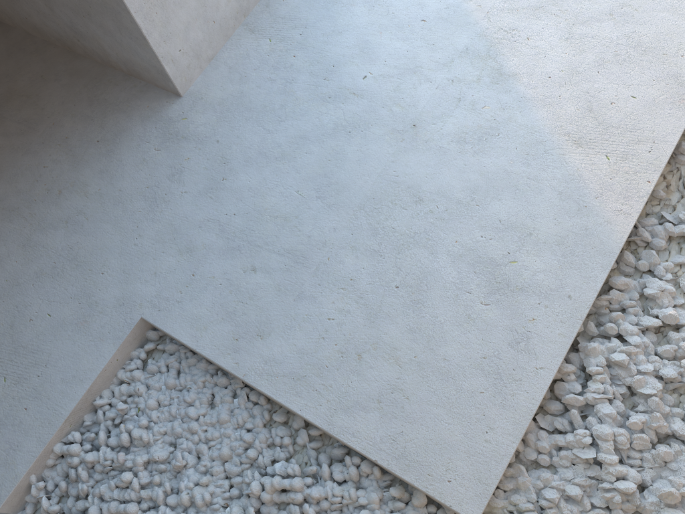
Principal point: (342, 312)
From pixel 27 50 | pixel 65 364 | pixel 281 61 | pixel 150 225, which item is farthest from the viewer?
pixel 27 50

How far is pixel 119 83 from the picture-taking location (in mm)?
2338

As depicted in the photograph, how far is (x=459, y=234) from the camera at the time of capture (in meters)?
1.81

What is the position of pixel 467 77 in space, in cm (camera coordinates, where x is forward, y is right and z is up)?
(203, 43, 81)

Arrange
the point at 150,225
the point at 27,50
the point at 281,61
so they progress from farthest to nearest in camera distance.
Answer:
the point at 27,50 → the point at 281,61 → the point at 150,225

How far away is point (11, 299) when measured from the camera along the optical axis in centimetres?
203

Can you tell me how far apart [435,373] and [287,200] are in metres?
0.77

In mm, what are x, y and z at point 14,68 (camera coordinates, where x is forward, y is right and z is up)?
(2492, -1384, 1030)

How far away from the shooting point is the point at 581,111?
6.21 feet

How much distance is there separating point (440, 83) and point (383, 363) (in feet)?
3.35

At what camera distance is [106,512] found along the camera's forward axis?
173cm

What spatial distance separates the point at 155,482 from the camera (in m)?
1.74

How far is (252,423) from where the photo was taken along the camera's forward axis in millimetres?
1793

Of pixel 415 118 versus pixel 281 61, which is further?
pixel 281 61

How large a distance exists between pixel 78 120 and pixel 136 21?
552 millimetres

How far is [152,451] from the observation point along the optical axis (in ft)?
5.89

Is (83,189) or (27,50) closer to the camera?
(83,189)

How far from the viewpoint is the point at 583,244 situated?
1.72m

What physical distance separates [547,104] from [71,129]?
176 cm

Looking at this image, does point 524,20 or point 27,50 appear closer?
point 524,20

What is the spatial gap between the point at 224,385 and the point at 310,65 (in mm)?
1219

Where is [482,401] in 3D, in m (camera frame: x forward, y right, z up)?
(1.60, 0.38, -0.24)

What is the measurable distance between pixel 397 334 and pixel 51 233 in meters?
1.31
